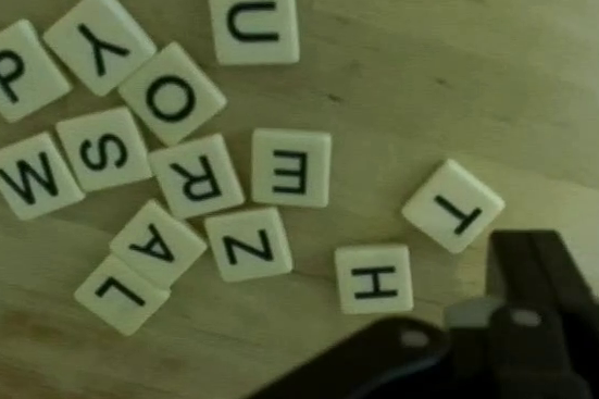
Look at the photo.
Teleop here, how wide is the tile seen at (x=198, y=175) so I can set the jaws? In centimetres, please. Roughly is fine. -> About 2 cm
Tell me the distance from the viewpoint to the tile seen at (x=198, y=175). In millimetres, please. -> About 193 mm
